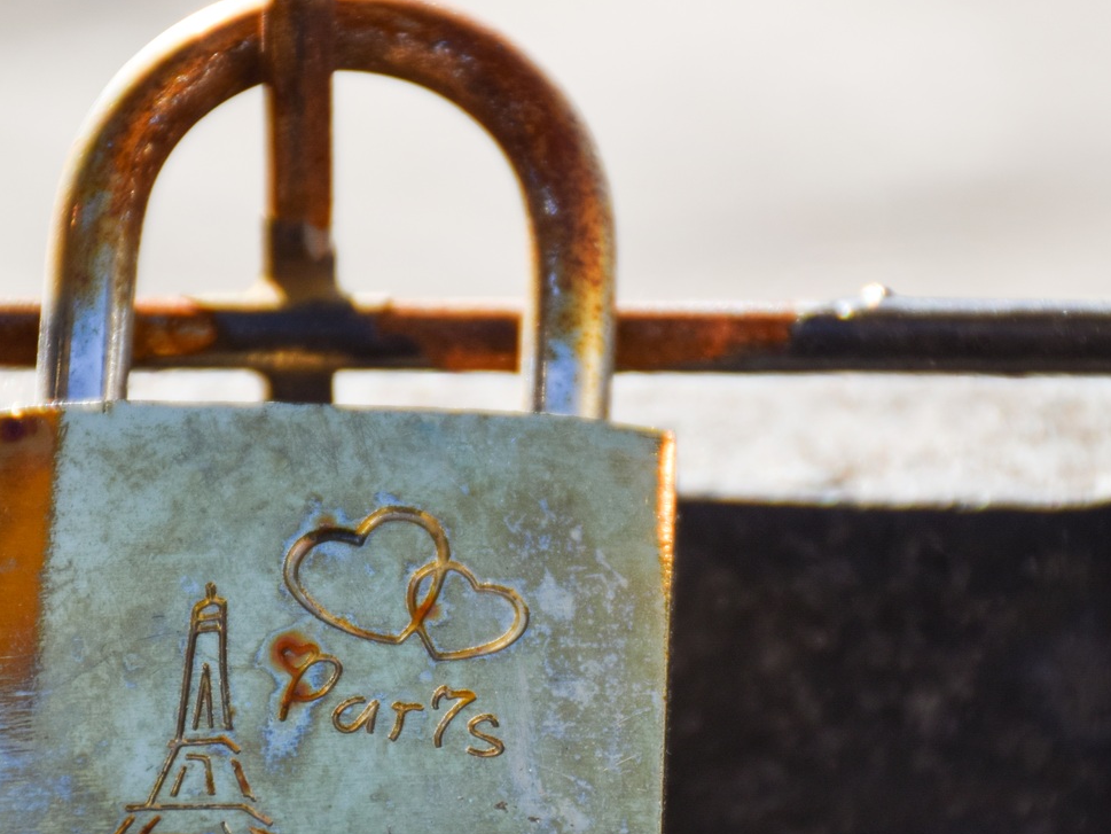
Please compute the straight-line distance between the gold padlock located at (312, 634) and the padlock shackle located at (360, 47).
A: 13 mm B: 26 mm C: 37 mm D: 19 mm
C

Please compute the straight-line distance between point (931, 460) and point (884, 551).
8 mm.

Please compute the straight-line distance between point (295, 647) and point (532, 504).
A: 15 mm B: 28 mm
A

